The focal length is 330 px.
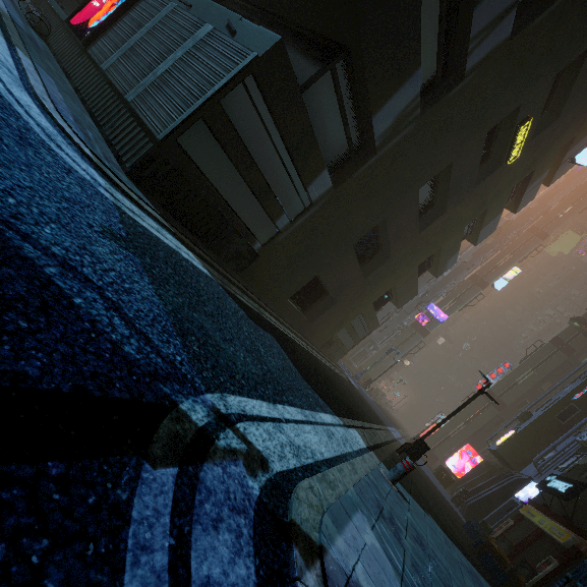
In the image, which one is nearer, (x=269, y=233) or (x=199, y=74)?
(x=199, y=74)

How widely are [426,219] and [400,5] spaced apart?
29.8 ft

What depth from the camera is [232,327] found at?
4523 millimetres

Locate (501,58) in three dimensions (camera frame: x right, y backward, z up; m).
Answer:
(5.68, -9.16, 6.44)

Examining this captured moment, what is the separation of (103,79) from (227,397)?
7963 millimetres

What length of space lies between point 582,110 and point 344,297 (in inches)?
530

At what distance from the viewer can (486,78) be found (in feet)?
30.9

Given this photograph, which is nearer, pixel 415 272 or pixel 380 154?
pixel 380 154

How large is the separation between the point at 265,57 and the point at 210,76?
1.01 meters

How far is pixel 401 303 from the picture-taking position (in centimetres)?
1965

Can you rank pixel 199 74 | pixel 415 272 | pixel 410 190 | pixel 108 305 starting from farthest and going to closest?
1. pixel 415 272
2. pixel 410 190
3. pixel 199 74
4. pixel 108 305

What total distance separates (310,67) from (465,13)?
12.9ft

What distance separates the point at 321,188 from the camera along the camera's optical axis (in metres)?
8.62

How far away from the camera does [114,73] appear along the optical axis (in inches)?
276

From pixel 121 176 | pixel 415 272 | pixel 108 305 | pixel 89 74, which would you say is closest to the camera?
pixel 108 305

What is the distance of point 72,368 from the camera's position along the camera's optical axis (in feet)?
4.79

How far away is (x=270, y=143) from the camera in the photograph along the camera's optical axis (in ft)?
22.4

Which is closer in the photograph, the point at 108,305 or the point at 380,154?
the point at 108,305

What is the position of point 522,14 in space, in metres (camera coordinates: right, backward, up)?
(6.18, -9.05, 7.53)

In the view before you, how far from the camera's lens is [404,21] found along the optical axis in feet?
21.8

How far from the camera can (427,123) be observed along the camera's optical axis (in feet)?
30.5

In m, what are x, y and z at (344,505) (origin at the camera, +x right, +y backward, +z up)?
(0.48, -3.10, -2.02)

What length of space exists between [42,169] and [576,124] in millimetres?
21171
